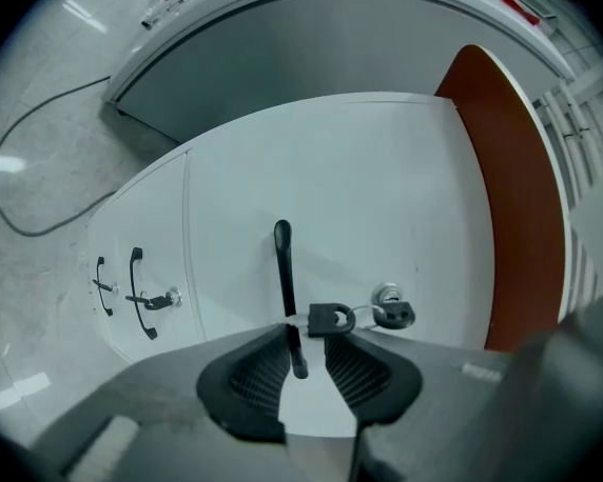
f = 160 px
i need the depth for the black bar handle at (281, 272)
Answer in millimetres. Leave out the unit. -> 109
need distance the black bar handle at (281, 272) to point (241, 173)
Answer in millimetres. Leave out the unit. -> 83
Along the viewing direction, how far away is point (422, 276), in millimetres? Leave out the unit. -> 90
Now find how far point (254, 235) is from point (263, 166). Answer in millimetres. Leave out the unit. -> 53
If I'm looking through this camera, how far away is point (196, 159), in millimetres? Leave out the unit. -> 127
